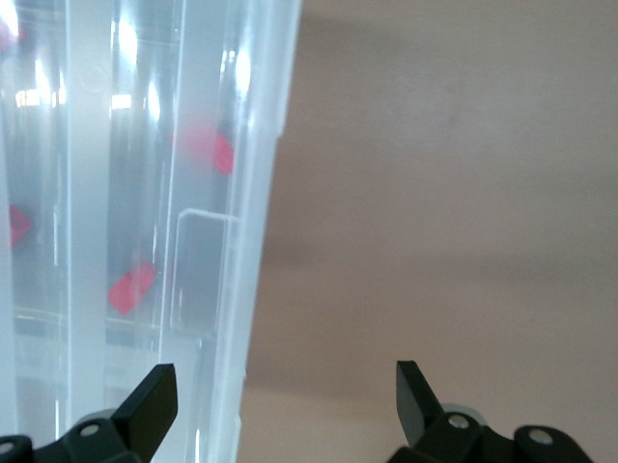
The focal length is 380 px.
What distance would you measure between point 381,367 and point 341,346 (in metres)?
0.057

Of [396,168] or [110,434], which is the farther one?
[396,168]

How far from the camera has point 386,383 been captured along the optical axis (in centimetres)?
45.8

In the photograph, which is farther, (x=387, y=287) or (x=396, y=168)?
(x=387, y=287)

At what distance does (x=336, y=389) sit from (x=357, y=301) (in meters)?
0.119

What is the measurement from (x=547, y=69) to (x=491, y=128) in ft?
0.245

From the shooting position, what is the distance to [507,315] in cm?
43.5

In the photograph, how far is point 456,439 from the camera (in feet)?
0.316

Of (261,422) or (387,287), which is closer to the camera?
(387,287)

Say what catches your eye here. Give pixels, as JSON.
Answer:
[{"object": "box", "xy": [145, 145]}]

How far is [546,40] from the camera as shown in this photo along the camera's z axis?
1.177ft

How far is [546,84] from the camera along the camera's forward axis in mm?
370

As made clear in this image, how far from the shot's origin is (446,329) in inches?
17.35

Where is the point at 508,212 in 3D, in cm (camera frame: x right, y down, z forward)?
(21.4, -2.2, 40.4)

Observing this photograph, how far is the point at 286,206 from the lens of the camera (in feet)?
1.329

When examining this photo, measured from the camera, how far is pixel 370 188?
40.0 centimetres

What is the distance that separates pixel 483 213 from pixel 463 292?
0.094 m

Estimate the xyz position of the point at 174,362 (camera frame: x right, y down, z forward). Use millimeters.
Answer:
(-136, 128, 368)
